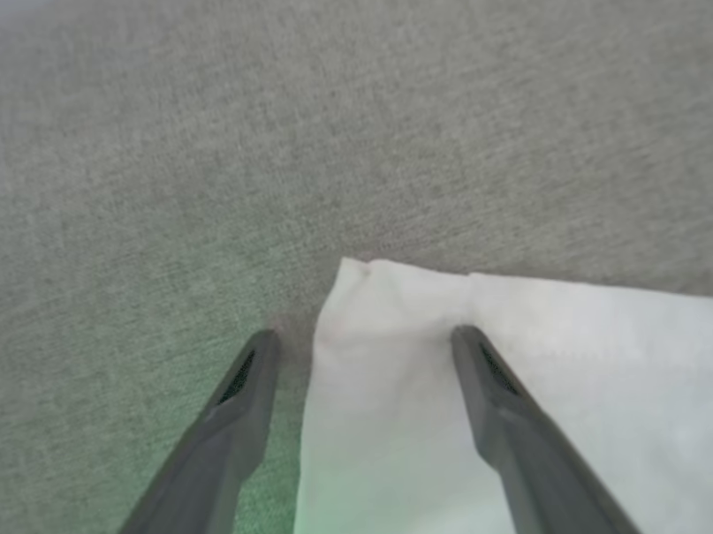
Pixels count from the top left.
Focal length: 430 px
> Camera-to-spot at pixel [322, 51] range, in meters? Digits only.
0.146
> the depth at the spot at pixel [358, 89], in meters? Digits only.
0.145
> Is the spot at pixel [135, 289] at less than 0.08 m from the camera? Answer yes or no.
no
